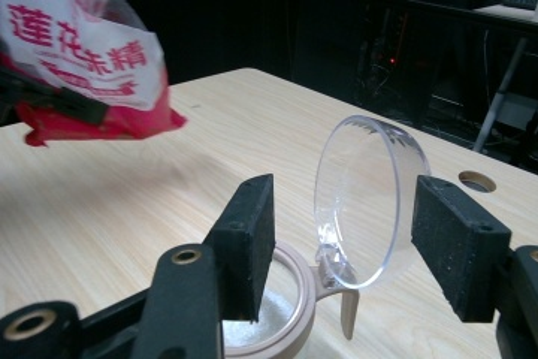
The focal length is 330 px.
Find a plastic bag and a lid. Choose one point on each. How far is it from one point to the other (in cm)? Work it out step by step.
Plastic bag: at (78, 44), depth ≈ 24.9 cm
Lid: at (372, 162), depth ≈ 17.3 cm
Difference in the image plane ≈ 23.4 cm
Depth difference = 24.9 - 17.3 = 7.6 cm
Distance = √(difference in the image plane² + depth difference²) = √(23.4² + 7.6²) = 24.6 cm
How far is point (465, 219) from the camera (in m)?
0.074
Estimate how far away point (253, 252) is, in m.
0.073
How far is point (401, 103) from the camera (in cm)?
194.9
